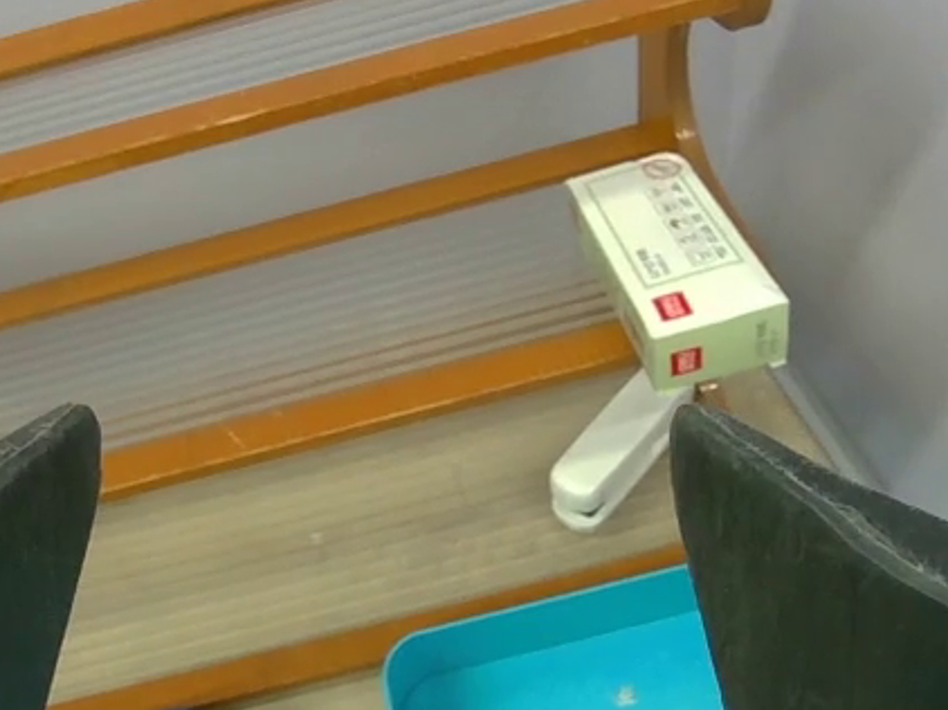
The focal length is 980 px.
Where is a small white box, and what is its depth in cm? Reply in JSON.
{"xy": [675, 268], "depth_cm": 39.1}
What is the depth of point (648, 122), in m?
0.486
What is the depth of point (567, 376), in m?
0.415
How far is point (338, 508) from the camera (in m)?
0.574
